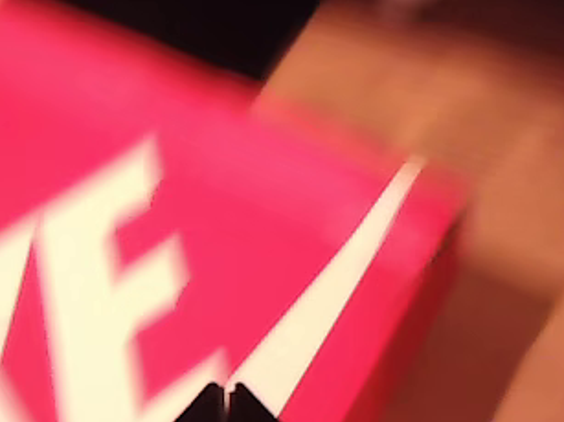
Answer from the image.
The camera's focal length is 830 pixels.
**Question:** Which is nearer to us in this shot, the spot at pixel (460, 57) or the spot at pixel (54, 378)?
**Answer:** the spot at pixel (54, 378)

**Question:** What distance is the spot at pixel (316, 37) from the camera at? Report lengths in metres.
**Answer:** 0.457 metres

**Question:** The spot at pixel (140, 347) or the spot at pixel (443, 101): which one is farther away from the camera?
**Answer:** the spot at pixel (443, 101)

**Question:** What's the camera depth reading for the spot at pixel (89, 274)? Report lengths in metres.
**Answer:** 0.270 metres

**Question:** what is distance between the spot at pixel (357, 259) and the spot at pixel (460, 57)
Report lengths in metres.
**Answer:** 0.211 metres

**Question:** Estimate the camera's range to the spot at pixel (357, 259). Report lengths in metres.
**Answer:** 0.262 metres

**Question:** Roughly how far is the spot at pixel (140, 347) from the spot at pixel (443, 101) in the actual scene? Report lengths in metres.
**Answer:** 0.233 metres

